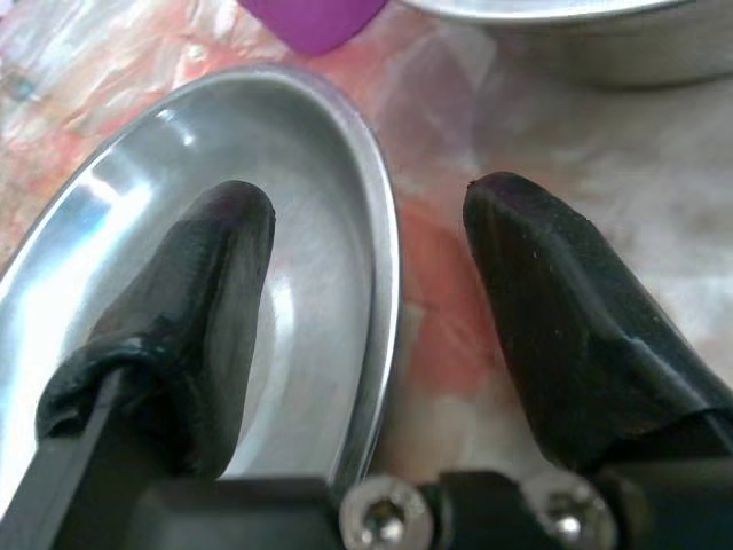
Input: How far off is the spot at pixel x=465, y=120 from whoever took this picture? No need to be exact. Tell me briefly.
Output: Roughly 13 cm from the viewpoint.
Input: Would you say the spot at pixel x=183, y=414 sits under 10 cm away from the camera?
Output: yes
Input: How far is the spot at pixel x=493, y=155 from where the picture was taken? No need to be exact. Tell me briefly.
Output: Roughly 12 cm.
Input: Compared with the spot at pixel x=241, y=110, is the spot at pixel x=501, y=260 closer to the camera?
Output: yes
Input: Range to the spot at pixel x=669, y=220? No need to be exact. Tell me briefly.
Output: It's about 9 cm away.
